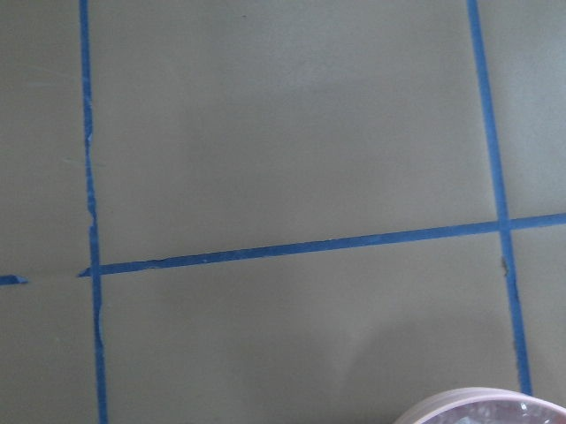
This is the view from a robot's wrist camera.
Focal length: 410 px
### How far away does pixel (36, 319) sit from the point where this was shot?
Approximately 41.9 centimetres

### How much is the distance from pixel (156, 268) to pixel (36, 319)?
Approximately 13.6 centimetres

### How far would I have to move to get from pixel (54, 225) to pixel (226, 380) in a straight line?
Approximately 23.8 centimetres

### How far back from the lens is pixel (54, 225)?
Approximately 42.5 centimetres

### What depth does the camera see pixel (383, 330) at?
Approximately 38.9 centimetres

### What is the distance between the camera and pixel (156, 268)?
Approximately 41.3 centimetres

